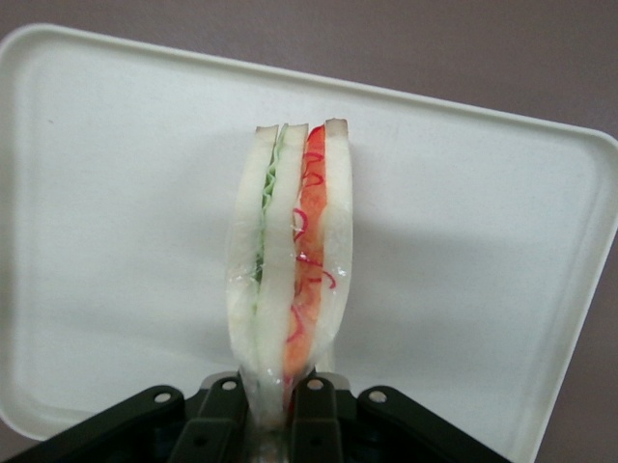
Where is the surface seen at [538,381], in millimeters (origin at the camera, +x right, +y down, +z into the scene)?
(162, 103, 265)

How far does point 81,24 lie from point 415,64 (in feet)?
0.645

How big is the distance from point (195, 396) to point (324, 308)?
1.99 inches

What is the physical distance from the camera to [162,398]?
0.355 feet

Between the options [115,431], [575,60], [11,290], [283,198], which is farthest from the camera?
[11,290]

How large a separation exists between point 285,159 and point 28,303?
0.694 feet

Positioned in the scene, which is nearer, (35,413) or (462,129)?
(462,129)

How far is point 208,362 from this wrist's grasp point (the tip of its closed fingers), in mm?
118

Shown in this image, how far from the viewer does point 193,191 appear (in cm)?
23.5

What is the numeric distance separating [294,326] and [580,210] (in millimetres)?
219

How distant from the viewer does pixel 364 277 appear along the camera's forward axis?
0.243 m

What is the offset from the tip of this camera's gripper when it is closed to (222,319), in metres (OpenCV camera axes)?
(-0.048, 0.004, 0.089)

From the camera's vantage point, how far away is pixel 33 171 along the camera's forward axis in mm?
230

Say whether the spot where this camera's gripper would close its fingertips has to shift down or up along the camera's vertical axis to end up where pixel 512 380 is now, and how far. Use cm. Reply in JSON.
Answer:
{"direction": "down", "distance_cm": 5.0}

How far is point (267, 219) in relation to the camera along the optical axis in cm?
14.3

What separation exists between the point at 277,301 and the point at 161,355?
6.71 inches

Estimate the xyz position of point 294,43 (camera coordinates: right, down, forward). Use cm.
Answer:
(-1.0, -11.4, 21.9)

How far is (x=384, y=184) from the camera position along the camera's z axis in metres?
0.233

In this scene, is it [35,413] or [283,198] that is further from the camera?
[35,413]

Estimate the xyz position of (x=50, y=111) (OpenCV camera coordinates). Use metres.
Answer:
(-0.156, -0.075, 0.223)

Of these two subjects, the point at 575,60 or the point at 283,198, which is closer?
the point at 283,198

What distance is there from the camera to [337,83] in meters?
0.221

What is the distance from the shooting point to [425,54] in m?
0.221

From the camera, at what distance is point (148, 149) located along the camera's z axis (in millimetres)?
229

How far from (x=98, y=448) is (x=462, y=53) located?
251 millimetres

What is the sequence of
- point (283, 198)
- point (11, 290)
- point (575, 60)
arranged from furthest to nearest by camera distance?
point (11, 290), point (575, 60), point (283, 198)

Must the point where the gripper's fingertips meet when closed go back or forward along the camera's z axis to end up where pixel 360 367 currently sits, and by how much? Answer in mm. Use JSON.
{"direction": "forward", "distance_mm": 95}
